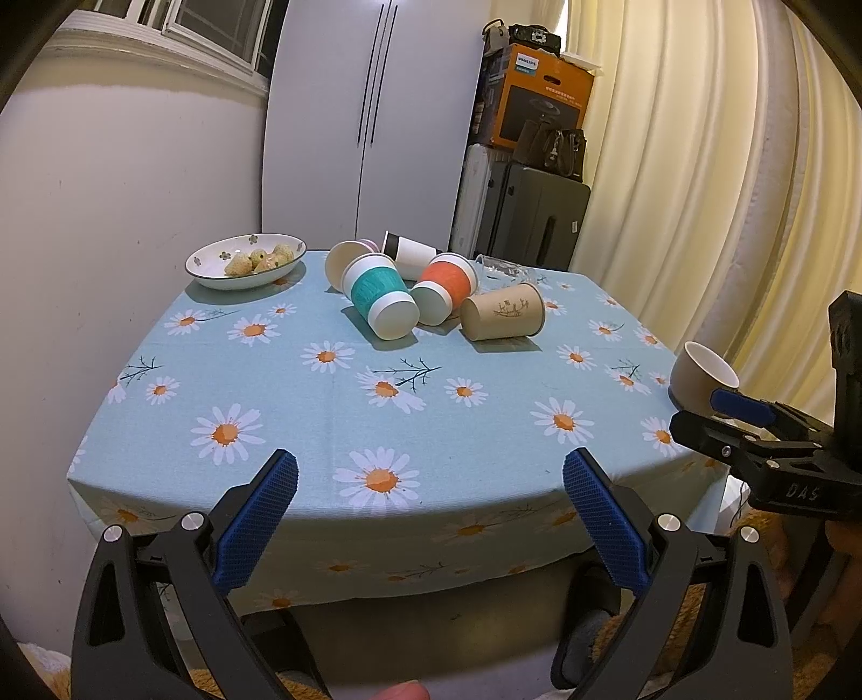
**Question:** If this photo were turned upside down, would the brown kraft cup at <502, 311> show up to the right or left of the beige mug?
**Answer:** Right.

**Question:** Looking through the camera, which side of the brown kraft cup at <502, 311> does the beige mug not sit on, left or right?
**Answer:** Left.

